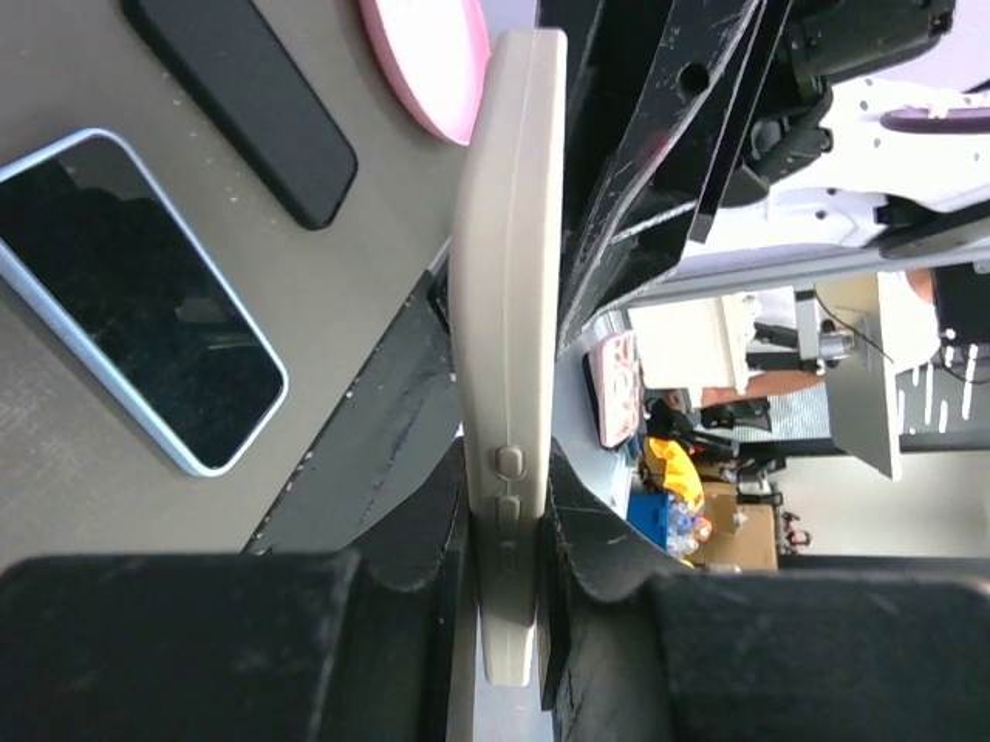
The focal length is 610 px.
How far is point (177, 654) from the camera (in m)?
0.03
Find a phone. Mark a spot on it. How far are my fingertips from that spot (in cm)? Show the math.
Where the fingertips would meet: pixel (506, 450), depth ≈ 14.9 cm
Phone: pixel (101, 255), depth ≈ 24.6 cm
Ahead = object depth − fingertip depth = 24.6 − 14.9 = 9.7 cm
Right of the fingertips ≈ -16.6 cm
Down from the fingertips ≈ -6.7 cm
Straight-line distance = √(ahead² + right² + down²) = √(9.7² + (-16.6)² + (-6.7)²) = 20.4 cm
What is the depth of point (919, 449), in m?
4.72
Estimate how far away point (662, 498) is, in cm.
298.8
